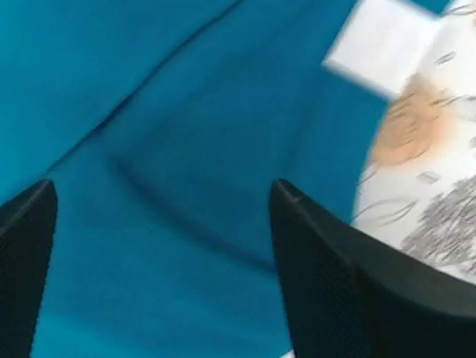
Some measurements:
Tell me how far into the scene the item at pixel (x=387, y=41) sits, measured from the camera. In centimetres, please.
16.1cm.
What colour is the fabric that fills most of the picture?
The fabric is blue.
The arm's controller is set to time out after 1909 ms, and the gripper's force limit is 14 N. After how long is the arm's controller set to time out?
The controller is set to time out after 1909 ms.
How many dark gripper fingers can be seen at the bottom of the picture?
Two dark gripper fingers can be seen.
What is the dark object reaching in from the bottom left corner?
A gripper finger
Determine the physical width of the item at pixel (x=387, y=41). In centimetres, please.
2.5cm.
